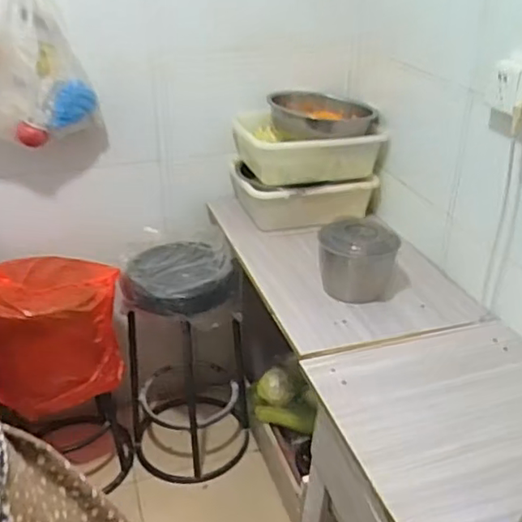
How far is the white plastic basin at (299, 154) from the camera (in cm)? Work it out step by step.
Edge pixels: (233, 138), (377, 159)
Physical size ≈ 42.9 cm
Size in the image = sqrt((377 - 233)^2 + (159 - 138)^2) = 146 px
Focal length ≈ 600 px
Distance from the camera = focal length * physical size / size in the image = 600 * 42.9 / 146 = 176.3 cm
